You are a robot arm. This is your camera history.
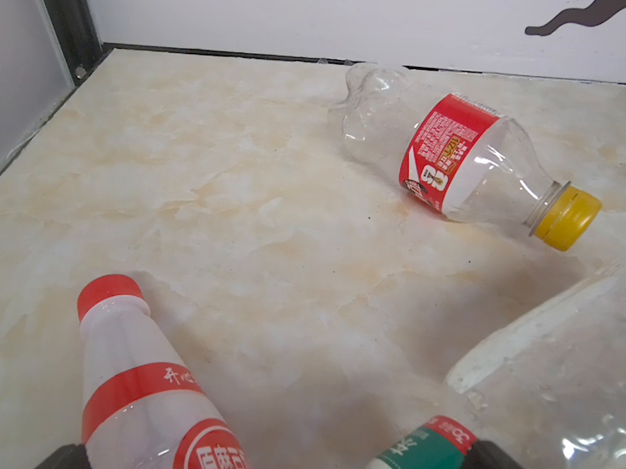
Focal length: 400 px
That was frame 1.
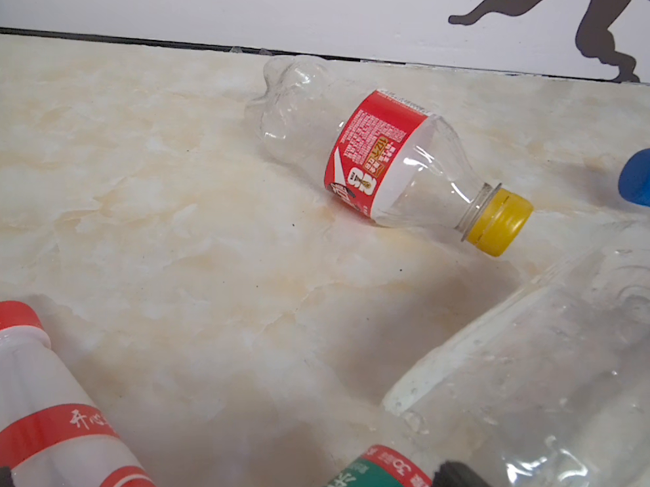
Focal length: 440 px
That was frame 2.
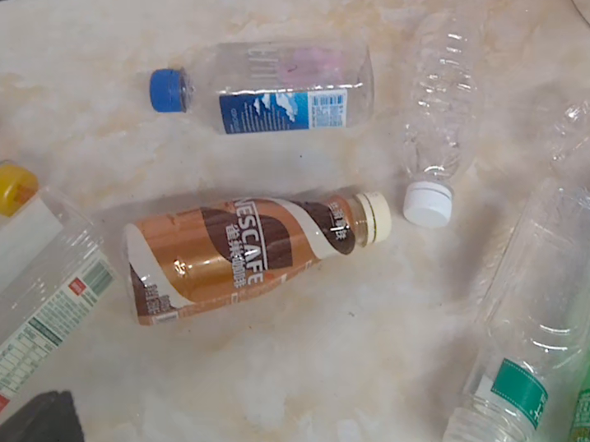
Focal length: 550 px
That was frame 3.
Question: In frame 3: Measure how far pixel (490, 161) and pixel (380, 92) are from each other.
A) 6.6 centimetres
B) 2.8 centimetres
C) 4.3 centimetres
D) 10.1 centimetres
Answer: D) 10.1 centimetres

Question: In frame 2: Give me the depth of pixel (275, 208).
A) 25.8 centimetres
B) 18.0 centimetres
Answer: A) 25.8 centimetres

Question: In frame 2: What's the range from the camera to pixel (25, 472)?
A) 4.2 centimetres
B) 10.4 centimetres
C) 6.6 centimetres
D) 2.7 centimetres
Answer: B) 10.4 centimetres

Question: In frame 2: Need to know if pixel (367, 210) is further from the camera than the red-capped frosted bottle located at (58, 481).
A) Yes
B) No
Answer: A) Yes

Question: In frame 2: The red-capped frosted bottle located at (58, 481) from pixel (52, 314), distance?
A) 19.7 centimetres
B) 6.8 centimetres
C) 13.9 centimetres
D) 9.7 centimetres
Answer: D) 9.7 centimetres

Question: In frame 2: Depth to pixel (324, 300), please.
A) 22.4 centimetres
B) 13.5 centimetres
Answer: A) 22.4 centimetres

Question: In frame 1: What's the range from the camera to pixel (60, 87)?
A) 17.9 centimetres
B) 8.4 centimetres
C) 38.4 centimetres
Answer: C) 38.4 centimetres

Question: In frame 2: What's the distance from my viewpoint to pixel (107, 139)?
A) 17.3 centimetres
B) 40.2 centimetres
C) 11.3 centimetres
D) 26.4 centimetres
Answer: D) 26.4 centimetres

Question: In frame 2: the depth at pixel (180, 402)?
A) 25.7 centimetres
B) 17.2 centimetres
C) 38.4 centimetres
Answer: B) 17.2 centimetres

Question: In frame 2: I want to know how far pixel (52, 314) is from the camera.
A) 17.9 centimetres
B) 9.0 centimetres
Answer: A) 17.9 centimetres

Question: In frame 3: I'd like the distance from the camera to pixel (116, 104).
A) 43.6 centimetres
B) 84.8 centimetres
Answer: A) 43.6 centimetres

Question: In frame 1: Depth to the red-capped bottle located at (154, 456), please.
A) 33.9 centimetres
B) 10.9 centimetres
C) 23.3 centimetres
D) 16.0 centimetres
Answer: B) 10.9 centimetres

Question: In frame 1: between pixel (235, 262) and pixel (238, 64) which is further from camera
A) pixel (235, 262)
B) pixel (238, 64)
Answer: B) pixel (238, 64)

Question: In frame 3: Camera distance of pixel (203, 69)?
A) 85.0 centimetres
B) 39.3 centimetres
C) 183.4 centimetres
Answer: B) 39.3 centimetres

